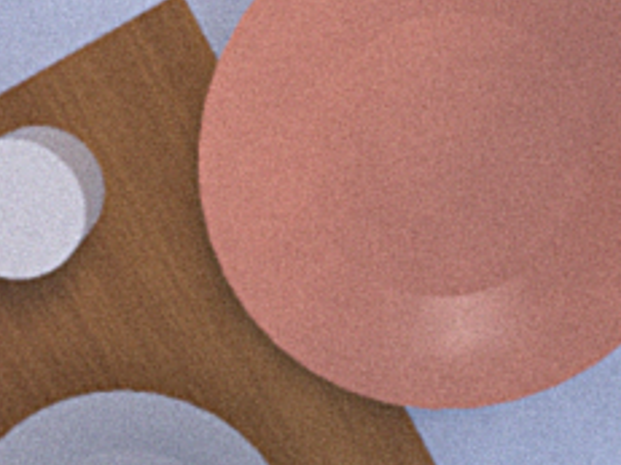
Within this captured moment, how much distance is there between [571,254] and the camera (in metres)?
0.435

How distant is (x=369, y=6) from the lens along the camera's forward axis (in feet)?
1.336

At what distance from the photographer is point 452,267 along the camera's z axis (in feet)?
1.430

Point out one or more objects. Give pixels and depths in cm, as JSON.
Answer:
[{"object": "cylinder", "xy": [22, 202], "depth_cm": 37.2}, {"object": "plate", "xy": [458, 149], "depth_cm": 42.6}]

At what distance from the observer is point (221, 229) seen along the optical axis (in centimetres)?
40.9

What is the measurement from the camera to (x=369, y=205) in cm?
42.8

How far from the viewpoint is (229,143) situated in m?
0.405

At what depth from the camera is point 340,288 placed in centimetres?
43.0
